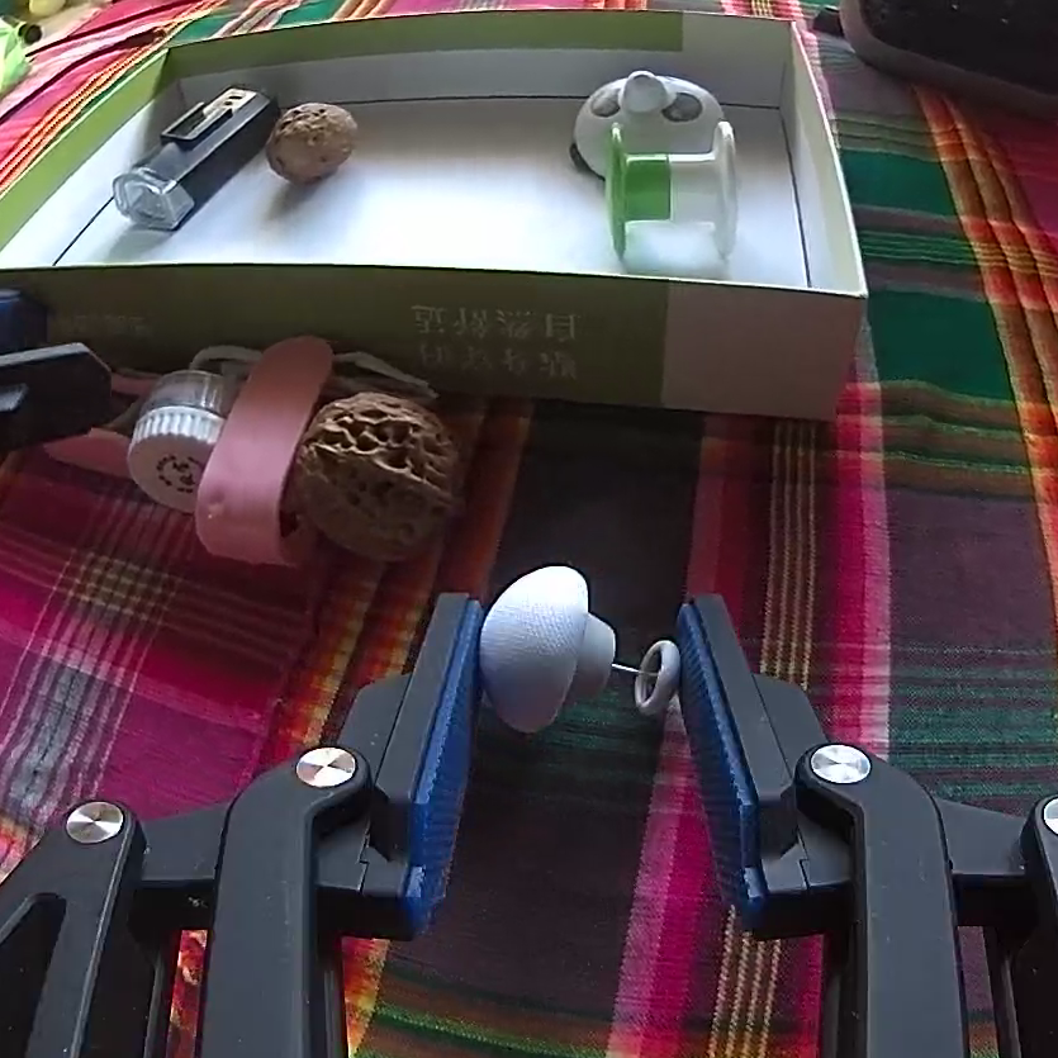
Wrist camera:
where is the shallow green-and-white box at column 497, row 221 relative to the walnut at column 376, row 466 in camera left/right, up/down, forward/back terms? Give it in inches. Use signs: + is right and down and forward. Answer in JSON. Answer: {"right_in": 0.5, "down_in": -2.5, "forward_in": 3.3}
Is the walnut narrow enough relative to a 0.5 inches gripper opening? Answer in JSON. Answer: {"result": false}
